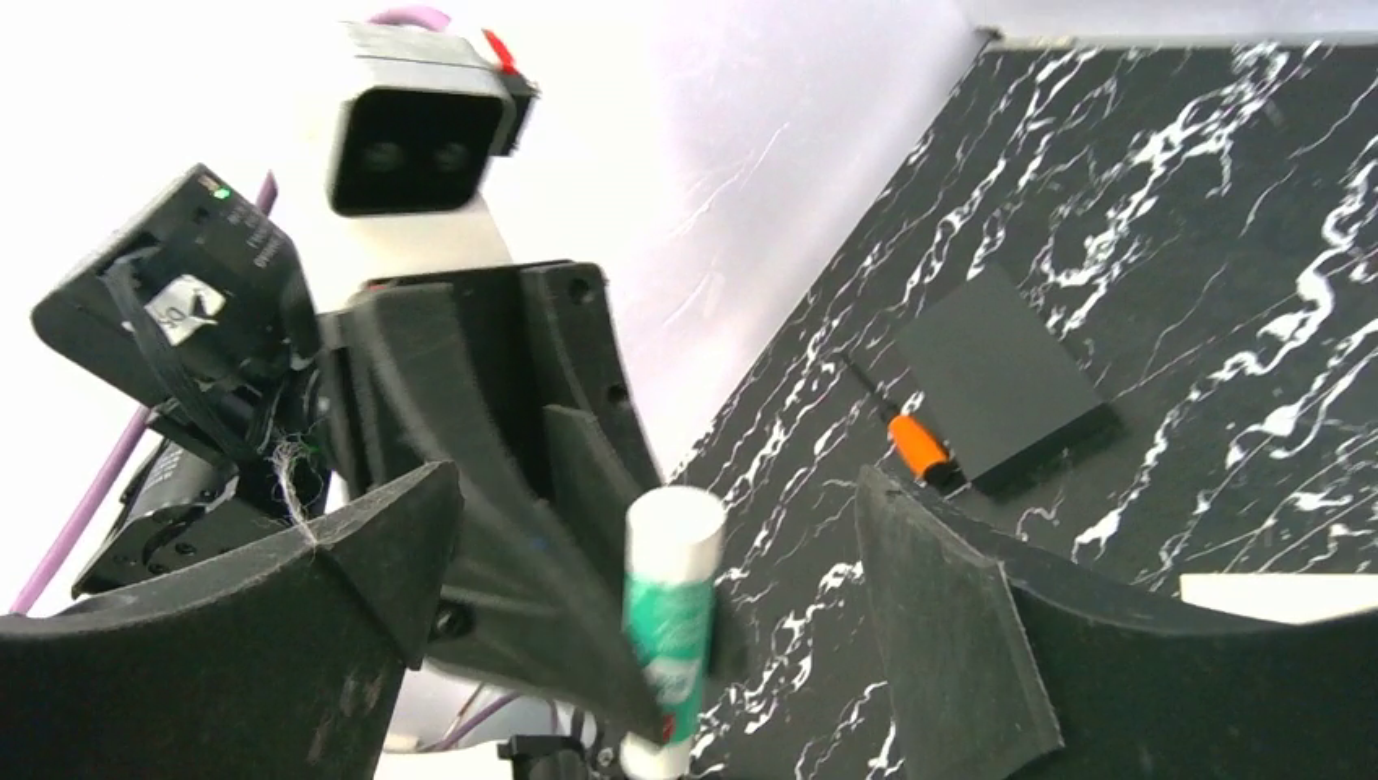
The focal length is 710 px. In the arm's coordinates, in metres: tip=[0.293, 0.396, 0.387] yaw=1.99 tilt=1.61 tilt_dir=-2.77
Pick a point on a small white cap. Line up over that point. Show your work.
Small white cap: pixel (676, 515)
Where the gripper would land: (667, 488)
Offset right in the picture ≈ 0.001 m
Offset up in the picture ≈ -0.006 m
Picture right, in the arm's axes = (cos(yaw), sin(yaw)) = (cos(1.99), sin(1.99)) = (-0.407, 0.913)
Picture up, in the arm's axes = (-sin(yaw), cos(yaw)) = (-0.913, -0.407)
Move = offset right * picture right + offset up * picture up = 0.001 * (-0.407, 0.913) + (-0.006) * (-0.913, -0.407) = (0.005, 0.003) m
Target = tip + move = (0.293, 0.396) + (0.005, 0.003) = (0.298, 0.399) m
Length of the move = sqrt(0.005^2 + 0.003^2) = 0.006 m
Already lined up (within 0.02 m)? 0.006 < 0.02, so yes
